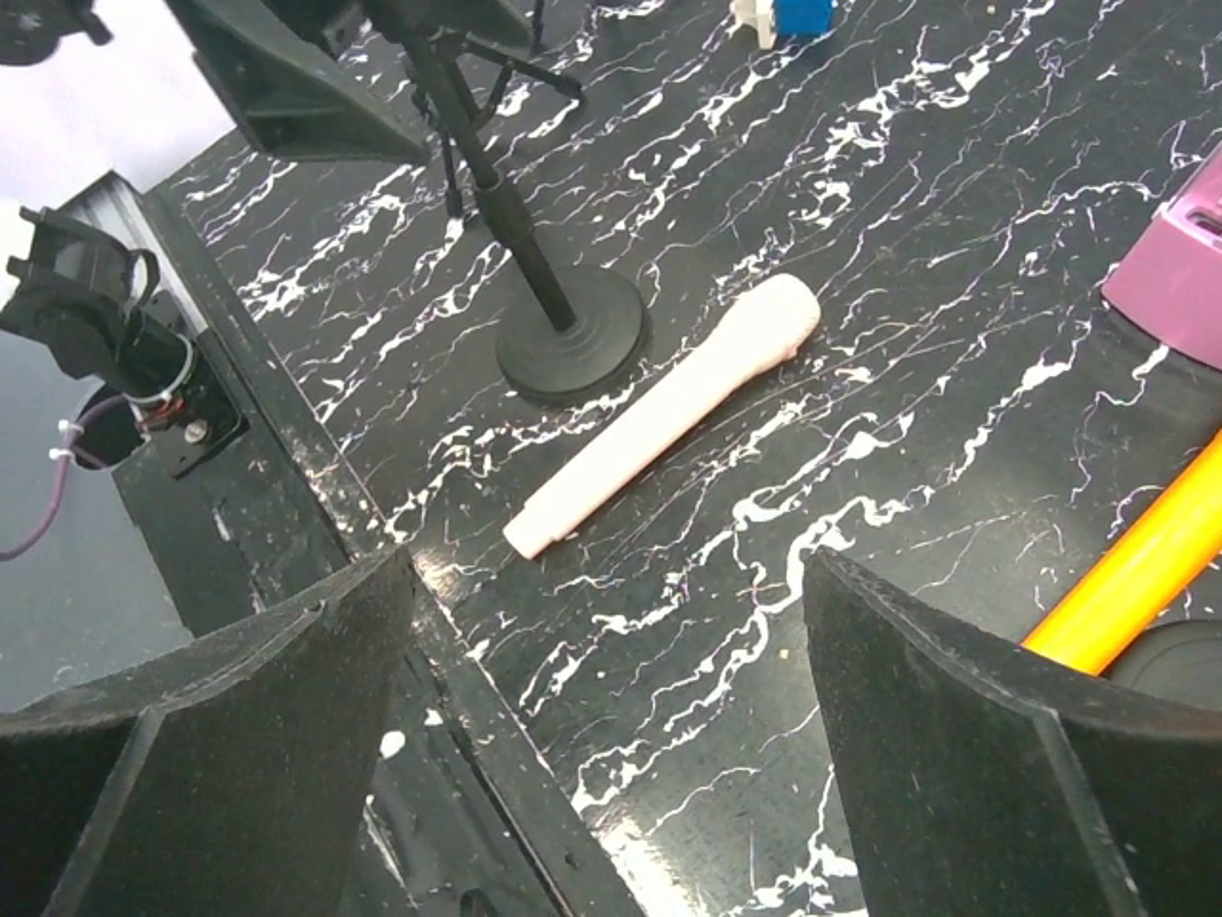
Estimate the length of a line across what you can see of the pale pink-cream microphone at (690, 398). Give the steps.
Actual size ≈ 23.1 cm
Edge pixels: (525, 556), (806, 289)
Apparent size = sqrt((806 - 525)^2 + (556 - 289)^2) = 388 px
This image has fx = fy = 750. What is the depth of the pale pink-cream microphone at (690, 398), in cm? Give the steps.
Distance = focal length * actual size / apparent size = 750 * 23.1 / 388 = 44.7 cm
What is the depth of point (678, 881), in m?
0.37
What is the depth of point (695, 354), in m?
0.46
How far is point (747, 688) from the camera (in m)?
0.40
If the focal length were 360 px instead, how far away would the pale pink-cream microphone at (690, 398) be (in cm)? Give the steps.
Distance = focal length * actual size / apparent size = 360 * 23.1 / 388 = 21.4 cm
